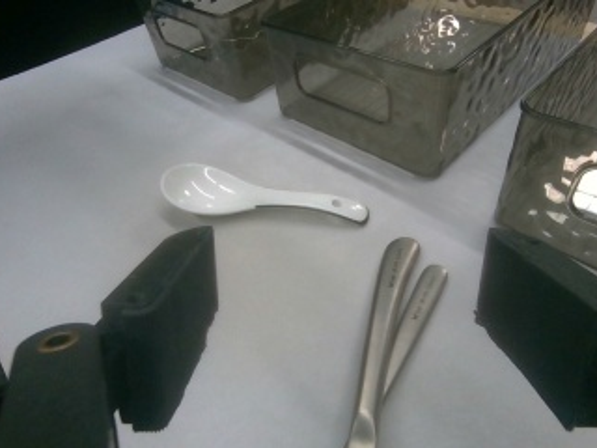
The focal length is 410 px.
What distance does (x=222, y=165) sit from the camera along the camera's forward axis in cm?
30.8

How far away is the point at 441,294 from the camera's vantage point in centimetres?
20.8

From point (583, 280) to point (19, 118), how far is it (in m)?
0.47

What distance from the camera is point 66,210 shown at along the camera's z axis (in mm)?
295

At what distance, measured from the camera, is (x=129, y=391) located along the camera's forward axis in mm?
69

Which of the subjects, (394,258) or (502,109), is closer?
(394,258)

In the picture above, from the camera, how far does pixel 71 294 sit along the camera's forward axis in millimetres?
242

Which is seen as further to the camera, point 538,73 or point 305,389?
point 538,73

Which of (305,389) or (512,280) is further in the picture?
(305,389)

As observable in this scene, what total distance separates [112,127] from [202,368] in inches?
10.21

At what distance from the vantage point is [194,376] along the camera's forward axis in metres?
0.20

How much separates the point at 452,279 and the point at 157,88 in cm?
33.7

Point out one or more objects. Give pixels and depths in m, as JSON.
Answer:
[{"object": "small white ceramic spoon", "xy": [236, 198], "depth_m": 0.270}]

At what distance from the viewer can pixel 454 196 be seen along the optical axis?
25.4 centimetres

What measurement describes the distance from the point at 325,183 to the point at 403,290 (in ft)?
0.33

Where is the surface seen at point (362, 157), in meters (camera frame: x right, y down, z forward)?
(0.047, -0.048, 0.292)

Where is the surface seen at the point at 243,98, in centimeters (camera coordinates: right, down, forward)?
(-4.9, -11.3, 36.6)

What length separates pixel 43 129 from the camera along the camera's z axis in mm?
378
